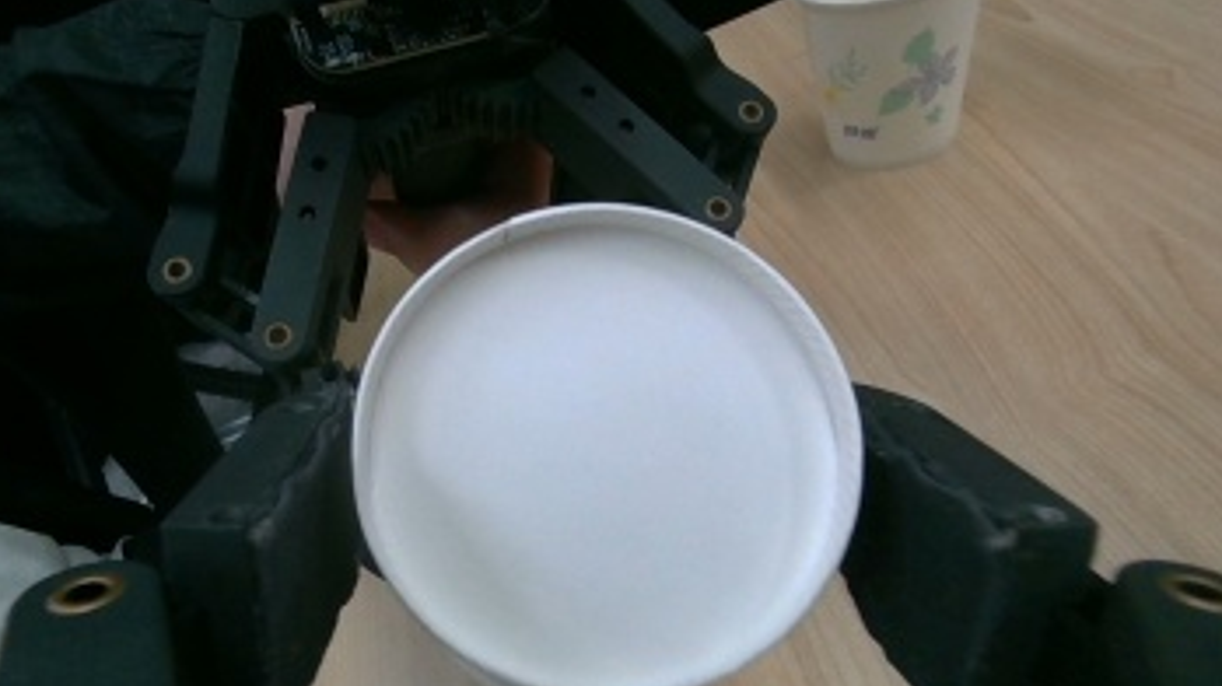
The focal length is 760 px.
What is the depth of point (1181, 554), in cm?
19.7
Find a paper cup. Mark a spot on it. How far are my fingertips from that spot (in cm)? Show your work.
Where the fingertips would meet: pixel (587, 453), depth ≈ 11.2 cm
Paper cup: pixel (607, 449), depth ≈ 8.3 cm
Forward = object depth - fingertip depth = 8.3 - 11.2 = -2.9 cm
Right of the fingertips ≈ 0.0 cm
Down from the fingertips ≈ -0.3 cm
Distance = √(forward² + right² + down²) = √((-2.9)² + 0.0² + (-0.3)²) = 2.9 cm
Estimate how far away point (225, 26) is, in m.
0.143
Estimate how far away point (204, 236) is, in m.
0.140
